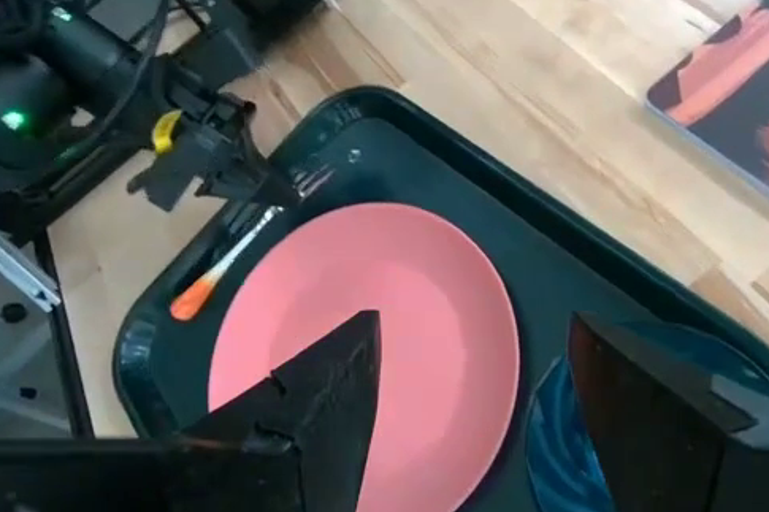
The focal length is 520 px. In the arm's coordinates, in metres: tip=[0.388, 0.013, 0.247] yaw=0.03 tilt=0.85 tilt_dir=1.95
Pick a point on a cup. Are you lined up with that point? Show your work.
Cup: pixel (558, 430)
Spot straight below the gripper: (595, 426)
Offset right in the image ≈ -0.022 m
Offset up in the image ≈ -0.002 m
Image right, in the arm's axes = (cos(yaw), sin(yaw)) = (cos(0.03), sin(0.03)) = (1.000, 0.030)
Image up, in the arm's axes = (-sin(yaw), cos(yaw)) = (-0.030, 1.000)
Move = offset right · image right + offset up · image up = -0.022 · (1.000, 0.030) + (-0.002) · (-0.030, 1.000) = (-0.022, -0.003) m
Target = tip + move = (0.388, 0.013) + (-0.022, -0.003) = (0.366, 0.010) m
Length of the move = √((-0.022)² + (-0.003)²) = 0.022 m
Lined up (within 0.02 m)? 0.022 ≥ 0.02, so no
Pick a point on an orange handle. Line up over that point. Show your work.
Orange handle: pixel (200, 289)
Spot straight below the gripper: (595, 426)
Offset right in the image ≈ -0.320 m
Offset up in the image ≈ 0.122 m
Image right, in the arm's axes = (cos(yaw), sin(yaw)) = (cos(0.03), sin(0.03)) = (1.000, 0.030)
Image up, in the arm's axes = (-sin(yaw), cos(yaw)) = (-0.030, 1.000)
Move = offset right · image right + offset up · image up = -0.320 · (1.000, 0.030) + 0.122 · (-0.030, 1.000) = (-0.324, 0.112) m
Target = tip + move = (0.388, 0.013) + (-0.324, 0.112) = (0.064, 0.125) m
Length of the move = √((-0.324)² + 0.112²) = 0.343 m
Lined up to begin with (within 0.02 m)? 0.343 ≥ 0.02, so no
